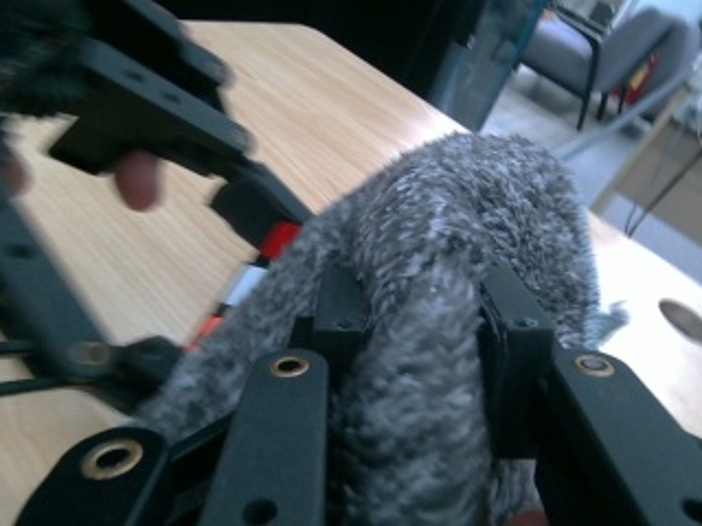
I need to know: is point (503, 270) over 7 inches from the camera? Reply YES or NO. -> NO.
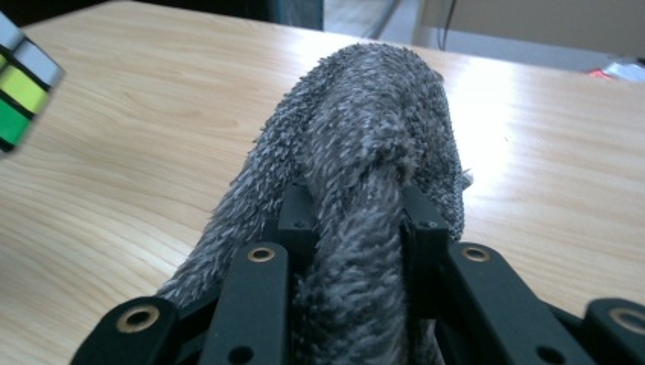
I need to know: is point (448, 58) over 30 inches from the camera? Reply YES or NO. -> NO.
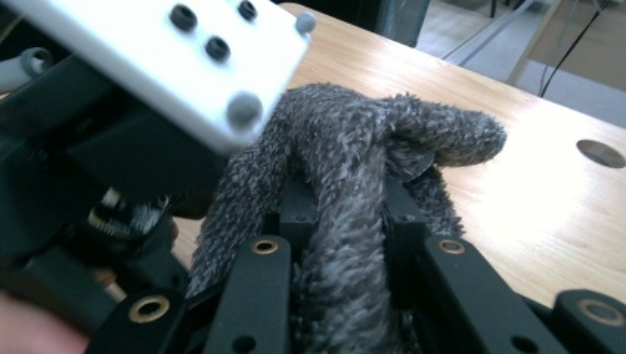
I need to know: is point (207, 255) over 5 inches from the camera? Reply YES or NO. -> NO.
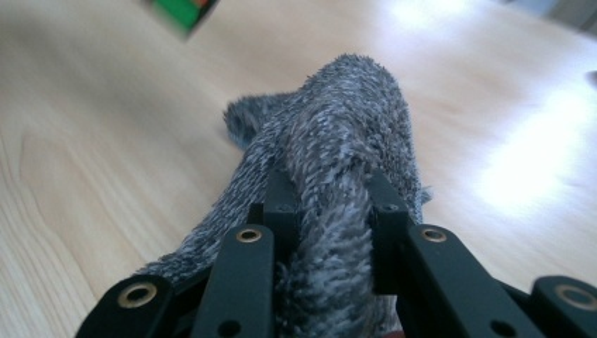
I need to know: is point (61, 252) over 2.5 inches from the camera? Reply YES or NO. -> YES.
